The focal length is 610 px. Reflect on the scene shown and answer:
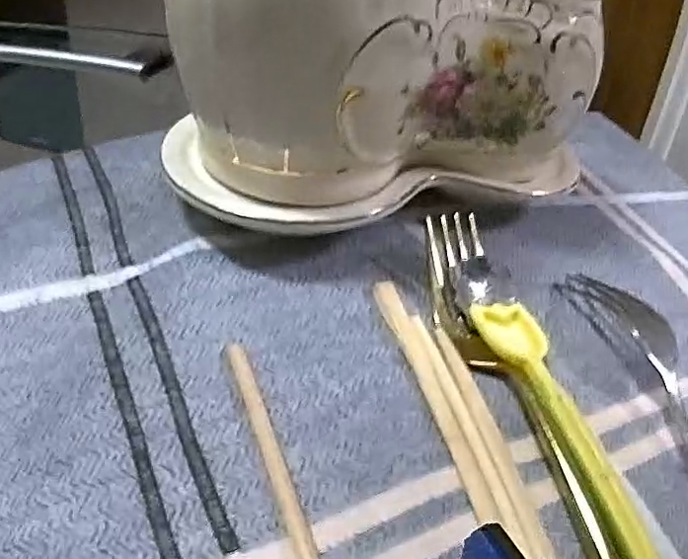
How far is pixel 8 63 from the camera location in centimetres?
72.8

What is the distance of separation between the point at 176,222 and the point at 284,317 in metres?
0.063

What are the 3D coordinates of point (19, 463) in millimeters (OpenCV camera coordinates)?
(-86, 48, 140)

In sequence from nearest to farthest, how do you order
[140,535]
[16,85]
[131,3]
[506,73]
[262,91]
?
[140,535], [262,91], [506,73], [131,3], [16,85]

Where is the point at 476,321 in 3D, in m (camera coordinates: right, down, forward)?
(0.043, 0.013, 0.194)

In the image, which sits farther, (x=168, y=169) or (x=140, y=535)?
(x=168, y=169)

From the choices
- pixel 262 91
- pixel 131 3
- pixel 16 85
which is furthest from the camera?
pixel 16 85

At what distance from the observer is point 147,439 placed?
0.154 metres

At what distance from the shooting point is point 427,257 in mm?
231

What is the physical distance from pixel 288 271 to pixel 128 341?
64mm

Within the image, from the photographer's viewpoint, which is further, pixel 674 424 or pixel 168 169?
pixel 168 169

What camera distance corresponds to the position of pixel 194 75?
0.613 ft

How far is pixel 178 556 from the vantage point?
0.429 ft

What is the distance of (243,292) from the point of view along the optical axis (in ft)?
0.672

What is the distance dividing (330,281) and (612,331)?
0.112 metres

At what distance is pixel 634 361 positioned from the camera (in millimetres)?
209

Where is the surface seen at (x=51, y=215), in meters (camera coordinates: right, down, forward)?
(-0.114, -0.028, 0.220)

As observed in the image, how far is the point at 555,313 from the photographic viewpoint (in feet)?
0.730

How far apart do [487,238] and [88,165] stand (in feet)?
0.569

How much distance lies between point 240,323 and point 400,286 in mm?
61

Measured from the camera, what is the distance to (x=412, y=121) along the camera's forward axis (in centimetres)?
20.5

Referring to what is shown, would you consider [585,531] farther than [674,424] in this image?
No

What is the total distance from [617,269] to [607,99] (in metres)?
0.302
